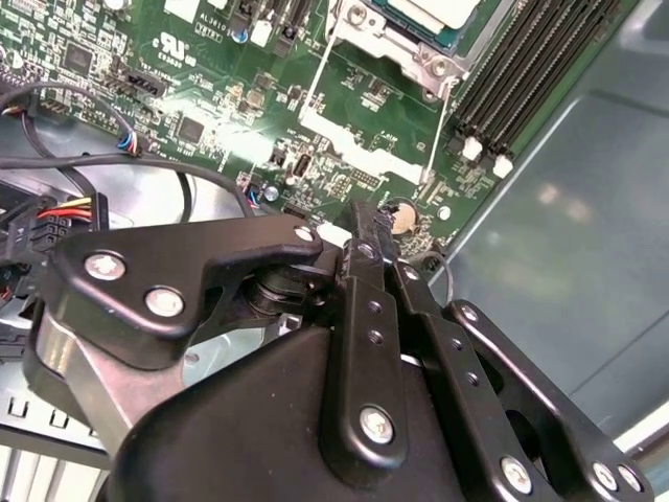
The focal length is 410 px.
How far is it from point 87,361 over to the cpu cover at 402,48? Tell me briefly.
Answer: It comes to 0.183 meters.
How far is it from point 199,260 over to point 19,455? Tell me briefly.
Answer: It comes to 0.375 meters.
How far is it from point 428,64 over to point 246,250? Tell me briefly.
Answer: It comes to 0.151 meters.
How far is it from point 485,30 over to point 419,404? Tell me briefly.
Answer: It comes to 0.183 meters.
Okay, the cpu cover at 402,48 versus point 19,455: which one's closer to the camera? Tell me briefly.
Answer: Pretty sure it's the cpu cover at 402,48.
what depth is point 199,260 at
Tell me briefly.
Answer: The depth is 0.083 meters.
Estimate depth: point 246,250. Tell me briefly.
Answer: I'd say 0.095 meters.
